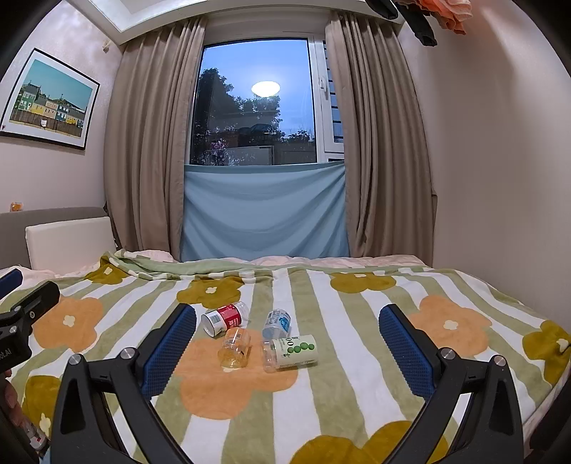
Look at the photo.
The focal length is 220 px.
sensor-to-surface at (165, 303) distance (meters): 0.67
sensor-to-surface at (380, 114) distance (meters): 1.21
sensor-to-surface at (323, 202) distance (meters): 1.47
sensor-to-surface at (386, 152) distance (meters): 1.25
sensor-to-surface at (330, 150) distance (meters): 1.43
